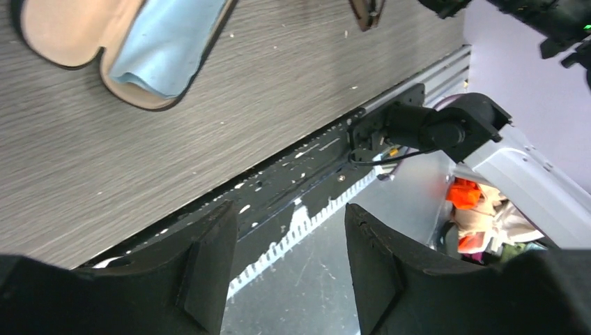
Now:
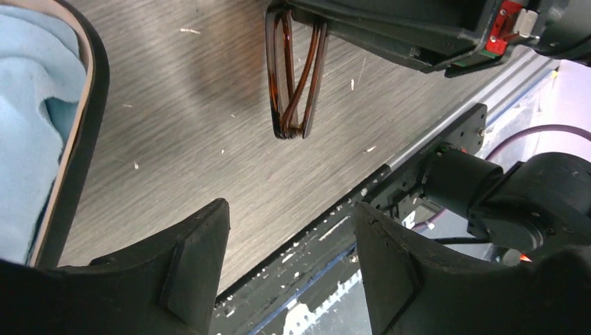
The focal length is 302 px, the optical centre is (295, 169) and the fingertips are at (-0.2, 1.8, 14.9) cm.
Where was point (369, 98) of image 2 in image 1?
[354, 48]
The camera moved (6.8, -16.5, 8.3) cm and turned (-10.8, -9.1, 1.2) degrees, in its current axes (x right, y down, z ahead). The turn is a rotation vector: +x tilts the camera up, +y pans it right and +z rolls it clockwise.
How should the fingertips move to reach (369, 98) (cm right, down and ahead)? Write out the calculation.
In image 1: (354, 48)
Lens distortion: small
Corrected for the turn = (354, 48) rotated by (10.8, 9.1, -1.2) degrees = (412, -35)
Disparity in y = -35 - 98 = -133 px
Pixels from centre = -35 - 169 = -204 px
Depth = (focal length · move down - pixels from centre · move ahead) / disparity = (302 · (-16.5) - (-204) · 8.3) / (-133) = (-4983 - (-1693.2)) / (-133) = -3289.8 / (-133) = 24.7 cm
Right of the camera = (x - centre x) · depth / focal length = (369 - 295) · 24.7 / 302 = 6.1 cm
Down from the camera = (y - centre y) · depth / focal length = (98 - 169) · 24.7 / 302 = -5.8 cm
From the fingertips = (right, down, depth) - fingertips = (6.1, -5.8, 24.7) - (-0.2, 1.8, 14.9) = (6.3, -7.6, 9.8) cm
Between the fingers? no
